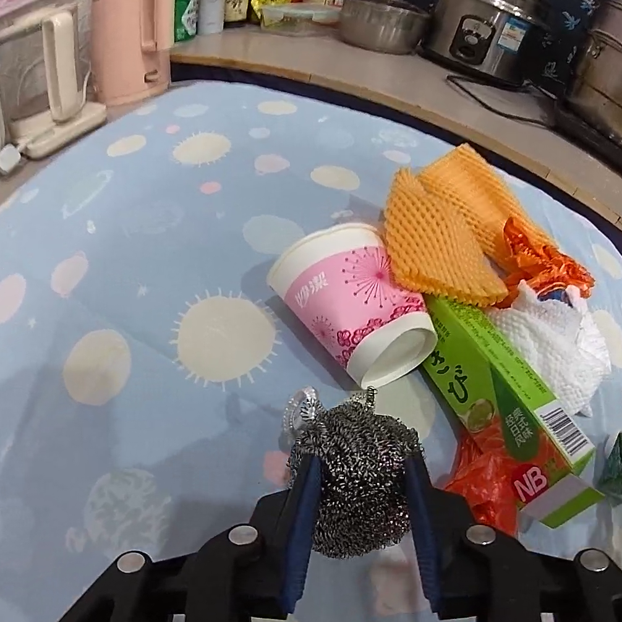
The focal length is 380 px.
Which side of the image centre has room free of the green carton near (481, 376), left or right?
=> Left.
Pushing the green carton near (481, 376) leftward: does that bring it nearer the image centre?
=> Yes.
